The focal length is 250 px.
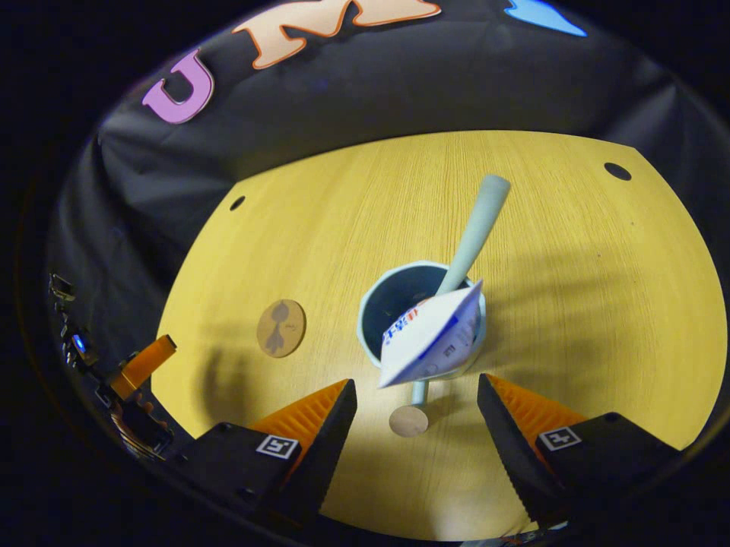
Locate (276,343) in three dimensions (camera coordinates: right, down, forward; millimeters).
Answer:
(-117, 99, 288)

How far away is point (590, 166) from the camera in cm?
23.2

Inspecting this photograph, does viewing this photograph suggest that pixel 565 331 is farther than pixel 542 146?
No

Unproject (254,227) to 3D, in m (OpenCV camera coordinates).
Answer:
(-0.226, -0.104, 0.451)

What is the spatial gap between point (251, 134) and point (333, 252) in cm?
45.0

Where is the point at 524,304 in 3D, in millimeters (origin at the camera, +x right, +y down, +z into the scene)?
(150, 33, 195)

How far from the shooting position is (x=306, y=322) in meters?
0.288

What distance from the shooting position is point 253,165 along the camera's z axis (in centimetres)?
55.5

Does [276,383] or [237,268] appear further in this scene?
[237,268]

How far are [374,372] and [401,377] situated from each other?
0.484ft

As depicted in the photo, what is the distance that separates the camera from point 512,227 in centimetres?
24.0

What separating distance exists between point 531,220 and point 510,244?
0.167ft

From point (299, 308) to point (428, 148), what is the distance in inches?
14.57

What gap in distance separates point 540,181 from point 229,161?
2.373 feet

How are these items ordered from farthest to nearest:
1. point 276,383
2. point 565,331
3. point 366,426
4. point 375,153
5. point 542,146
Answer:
1. point 375,153
2. point 542,146
3. point 276,383
4. point 366,426
5. point 565,331

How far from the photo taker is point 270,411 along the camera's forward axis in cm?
24.5

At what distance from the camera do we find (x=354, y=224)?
1.109 feet

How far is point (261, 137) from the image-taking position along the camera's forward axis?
0.465 metres

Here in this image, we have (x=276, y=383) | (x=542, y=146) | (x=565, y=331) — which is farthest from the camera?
(x=542, y=146)

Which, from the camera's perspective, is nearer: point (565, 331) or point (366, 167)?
point (565, 331)

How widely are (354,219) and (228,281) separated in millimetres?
263

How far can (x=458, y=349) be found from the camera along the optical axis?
91 millimetres

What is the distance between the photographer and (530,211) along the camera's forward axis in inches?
9.46
